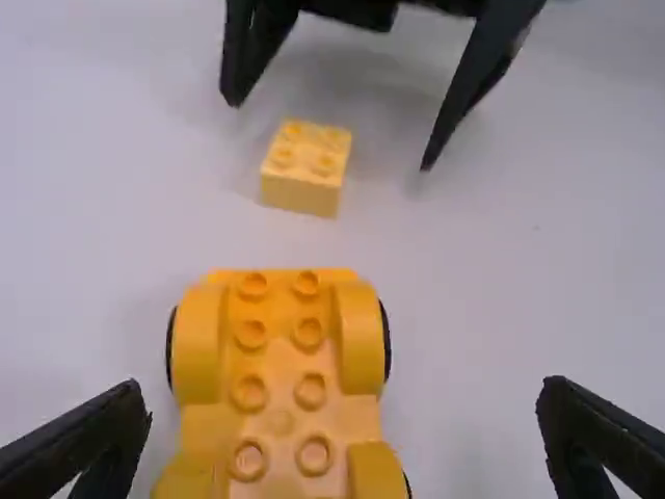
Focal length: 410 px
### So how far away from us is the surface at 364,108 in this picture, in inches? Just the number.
8.6

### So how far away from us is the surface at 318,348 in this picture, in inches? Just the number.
4.5

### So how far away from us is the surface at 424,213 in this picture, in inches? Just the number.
7.1

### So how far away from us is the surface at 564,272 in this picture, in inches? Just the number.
6.7

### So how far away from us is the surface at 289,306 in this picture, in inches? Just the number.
4.8

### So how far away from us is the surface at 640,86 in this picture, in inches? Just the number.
10.5

